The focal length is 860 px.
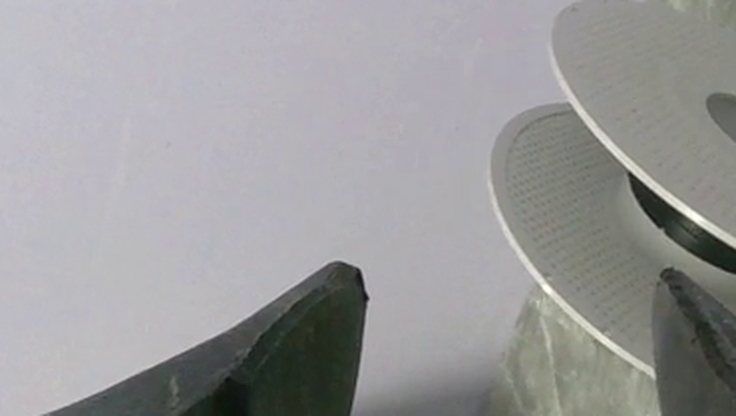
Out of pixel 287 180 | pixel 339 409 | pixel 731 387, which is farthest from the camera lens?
pixel 287 180

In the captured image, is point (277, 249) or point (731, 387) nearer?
point (731, 387)

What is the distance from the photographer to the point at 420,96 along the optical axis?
578 mm

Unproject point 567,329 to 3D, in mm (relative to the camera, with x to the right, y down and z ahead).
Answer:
(149, 91, 630)

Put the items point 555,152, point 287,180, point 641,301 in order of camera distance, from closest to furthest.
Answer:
point 641,301 → point 555,152 → point 287,180

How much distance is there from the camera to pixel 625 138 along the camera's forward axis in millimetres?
285

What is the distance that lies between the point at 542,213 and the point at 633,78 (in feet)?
0.215

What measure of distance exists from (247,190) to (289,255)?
6.2 cm

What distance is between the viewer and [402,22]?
1.795 ft

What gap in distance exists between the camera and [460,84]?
0.579 meters

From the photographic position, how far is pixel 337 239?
0.624m

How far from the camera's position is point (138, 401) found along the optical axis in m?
0.094

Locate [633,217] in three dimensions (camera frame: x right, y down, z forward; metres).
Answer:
(0.113, 0.004, 0.354)

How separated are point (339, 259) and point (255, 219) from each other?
6.9 centimetres

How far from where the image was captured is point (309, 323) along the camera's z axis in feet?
0.395

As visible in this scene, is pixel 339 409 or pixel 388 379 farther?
pixel 388 379

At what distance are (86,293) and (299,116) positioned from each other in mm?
179

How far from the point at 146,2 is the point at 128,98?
0.059 metres

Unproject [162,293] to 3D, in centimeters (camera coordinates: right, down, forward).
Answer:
(-13.3, 5.6, 61.2)

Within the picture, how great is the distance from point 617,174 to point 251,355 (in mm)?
295

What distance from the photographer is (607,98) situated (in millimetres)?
303

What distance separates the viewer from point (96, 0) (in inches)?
19.75

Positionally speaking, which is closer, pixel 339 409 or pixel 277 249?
pixel 339 409
